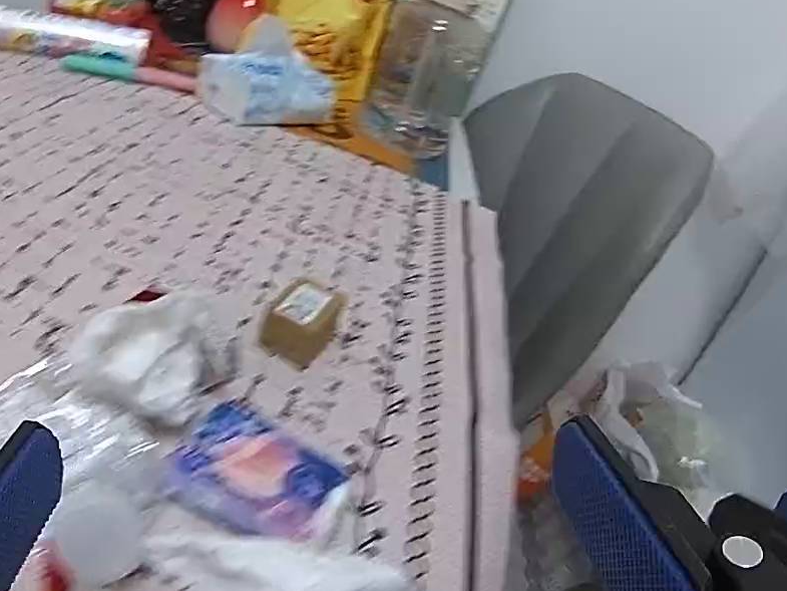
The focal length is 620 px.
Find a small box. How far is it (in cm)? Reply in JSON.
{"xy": [301, 322], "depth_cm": 32.9}
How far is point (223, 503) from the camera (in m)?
0.228
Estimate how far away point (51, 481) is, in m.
0.105
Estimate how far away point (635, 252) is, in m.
0.717
